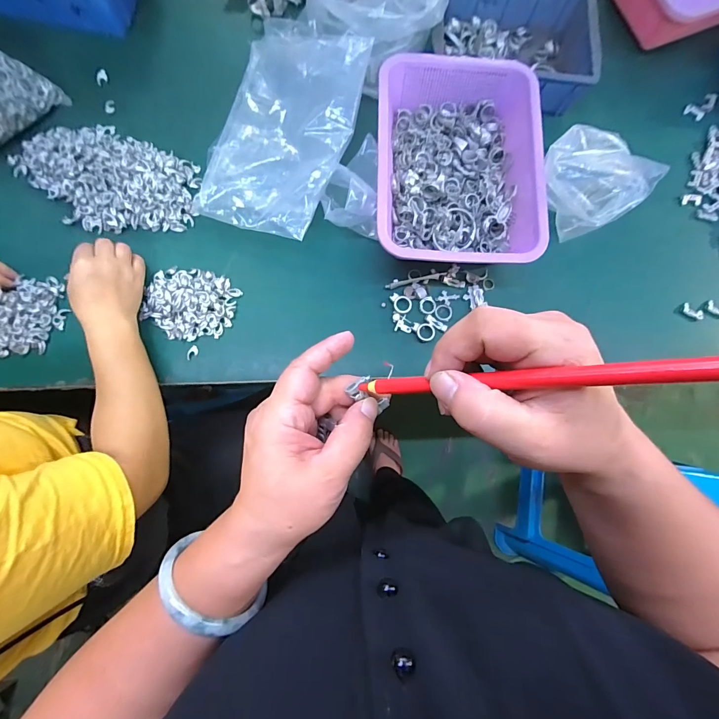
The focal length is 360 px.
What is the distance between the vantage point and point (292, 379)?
0.205 meters

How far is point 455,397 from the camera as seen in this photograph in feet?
0.540

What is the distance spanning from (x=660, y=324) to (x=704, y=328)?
6.1 cm

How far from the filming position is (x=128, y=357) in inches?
17.31

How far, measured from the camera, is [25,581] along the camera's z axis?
0.970 feet

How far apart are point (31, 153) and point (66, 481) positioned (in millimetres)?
485

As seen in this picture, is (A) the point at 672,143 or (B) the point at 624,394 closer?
(A) the point at 672,143

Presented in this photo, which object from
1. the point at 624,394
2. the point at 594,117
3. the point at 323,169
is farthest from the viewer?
the point at 624,394

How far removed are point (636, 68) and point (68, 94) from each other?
0.925m

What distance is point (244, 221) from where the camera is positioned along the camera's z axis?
18.96 inches

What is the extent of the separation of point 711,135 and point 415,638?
0.843m

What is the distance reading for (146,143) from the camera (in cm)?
53.7

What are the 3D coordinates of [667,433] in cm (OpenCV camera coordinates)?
(109.1, 26.2, 128.3)

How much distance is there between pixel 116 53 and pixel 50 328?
1.458 ft

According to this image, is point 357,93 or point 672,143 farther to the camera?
point 672,143

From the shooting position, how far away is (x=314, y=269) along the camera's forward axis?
53.5 centimetres

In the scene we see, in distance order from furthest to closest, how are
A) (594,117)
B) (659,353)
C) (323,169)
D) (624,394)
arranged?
(624,394) → (594,117) → (659,353) → (323,169)

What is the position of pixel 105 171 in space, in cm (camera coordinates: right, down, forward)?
(-36.1, -26.8, 51.6)

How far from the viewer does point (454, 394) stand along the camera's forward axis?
166 millimetres

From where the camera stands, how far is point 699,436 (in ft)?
4.195

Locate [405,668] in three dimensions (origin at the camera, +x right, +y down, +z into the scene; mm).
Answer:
(20, 135, 158)

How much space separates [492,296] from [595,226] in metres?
0.182

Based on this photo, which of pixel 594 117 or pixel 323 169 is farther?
pixel 594 117
